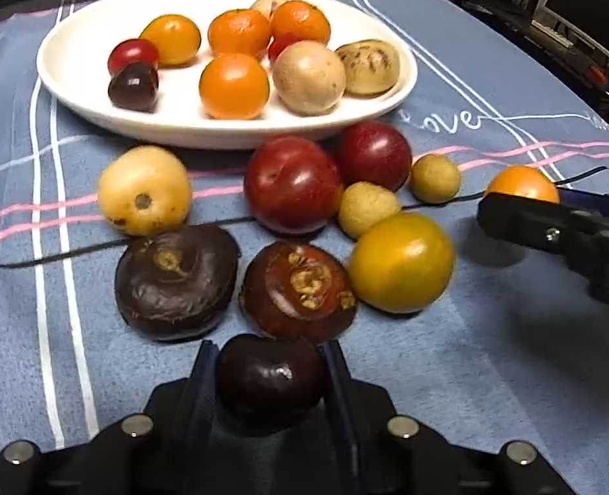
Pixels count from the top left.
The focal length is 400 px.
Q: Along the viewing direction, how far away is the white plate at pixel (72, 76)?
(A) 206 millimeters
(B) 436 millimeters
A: A
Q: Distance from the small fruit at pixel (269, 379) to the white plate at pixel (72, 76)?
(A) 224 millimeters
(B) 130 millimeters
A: A
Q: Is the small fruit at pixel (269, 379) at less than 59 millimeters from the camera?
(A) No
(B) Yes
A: A
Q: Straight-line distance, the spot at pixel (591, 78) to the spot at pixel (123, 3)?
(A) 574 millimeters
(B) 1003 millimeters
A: B
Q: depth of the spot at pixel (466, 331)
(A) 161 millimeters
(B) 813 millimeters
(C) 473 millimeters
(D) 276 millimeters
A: A
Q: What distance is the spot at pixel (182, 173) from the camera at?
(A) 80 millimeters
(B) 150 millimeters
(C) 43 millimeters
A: B
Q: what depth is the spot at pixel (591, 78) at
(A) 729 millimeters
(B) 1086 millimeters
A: A
